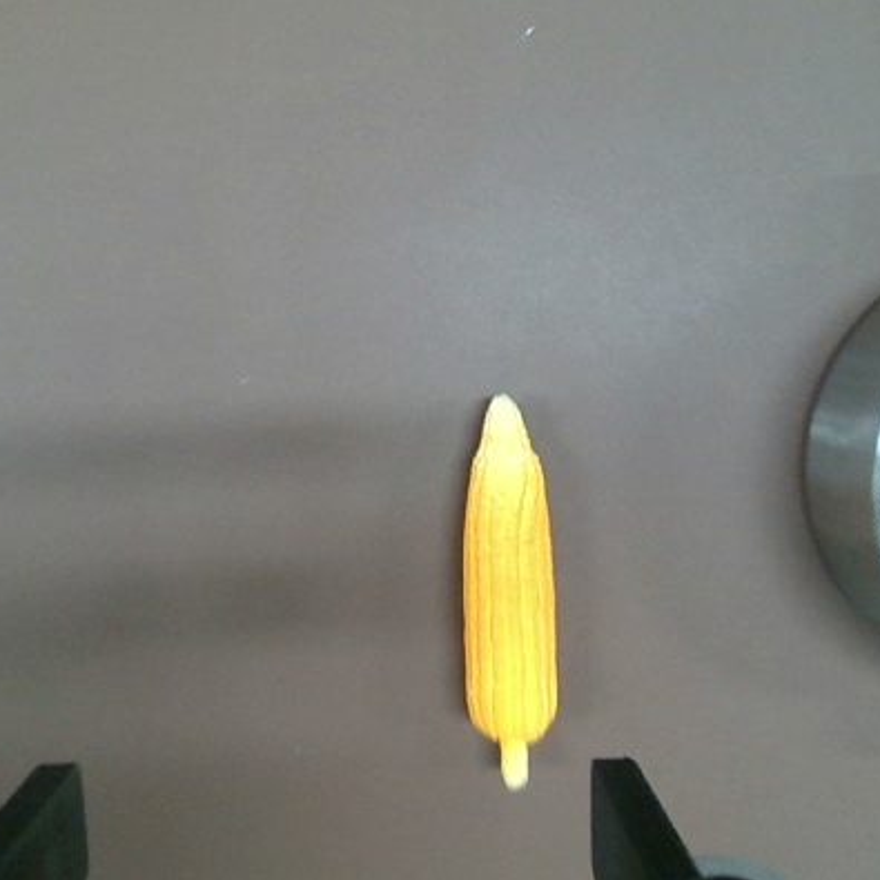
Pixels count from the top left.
Operator: check: width of the corn < 0.9 inches? Write 1 for yes and 0 for no.
Robot: 0
Operator: Estimate the camera's range to the corn. Answer in inches. Answer in a sentence.
Robot: I'd say 17.4 inches.
